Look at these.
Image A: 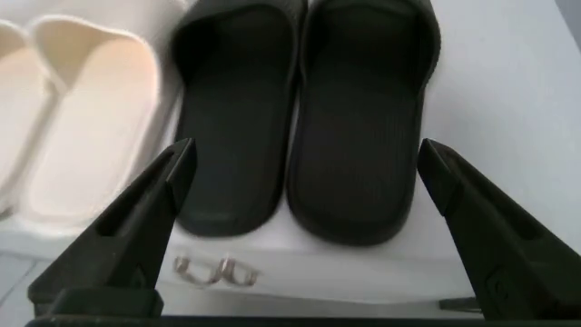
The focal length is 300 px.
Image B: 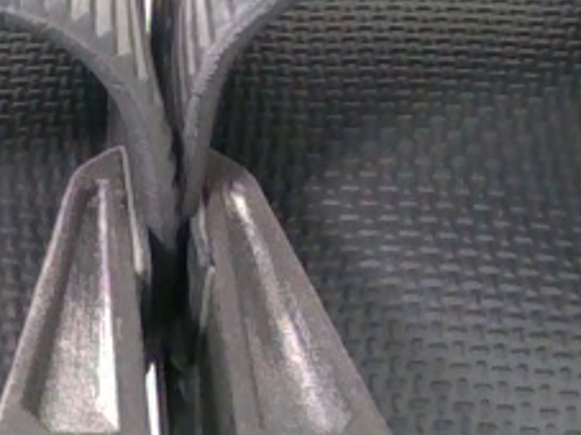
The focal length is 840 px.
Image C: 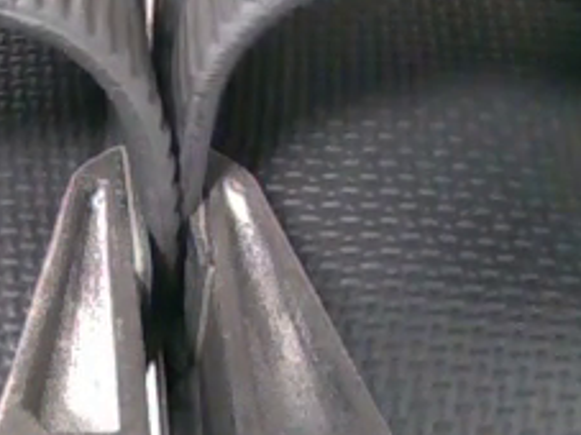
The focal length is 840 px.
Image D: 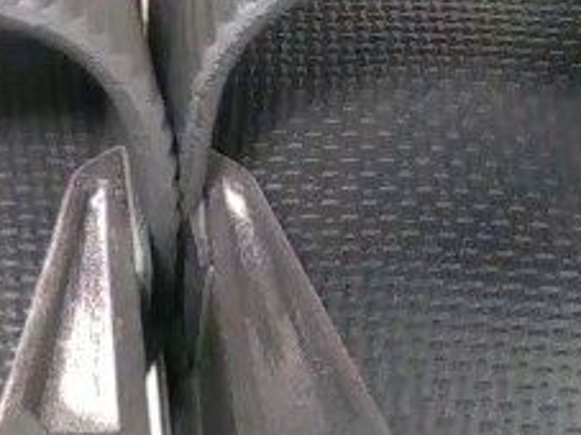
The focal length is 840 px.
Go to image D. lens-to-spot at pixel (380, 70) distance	156 mm.
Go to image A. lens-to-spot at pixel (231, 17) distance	231 mm.
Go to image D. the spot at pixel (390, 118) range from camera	156 mm.
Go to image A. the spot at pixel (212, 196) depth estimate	202 mm.
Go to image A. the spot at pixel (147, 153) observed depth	225 mm.
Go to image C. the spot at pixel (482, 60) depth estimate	181 mm.
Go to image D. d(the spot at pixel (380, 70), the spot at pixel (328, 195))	26 mm.
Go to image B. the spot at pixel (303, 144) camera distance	145 mm.
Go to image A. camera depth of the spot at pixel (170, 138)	236 mm.
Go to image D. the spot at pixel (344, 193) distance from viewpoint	147 mm.
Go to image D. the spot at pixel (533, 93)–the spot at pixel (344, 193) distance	43 mm.
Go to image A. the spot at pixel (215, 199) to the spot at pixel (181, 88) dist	110 mm.
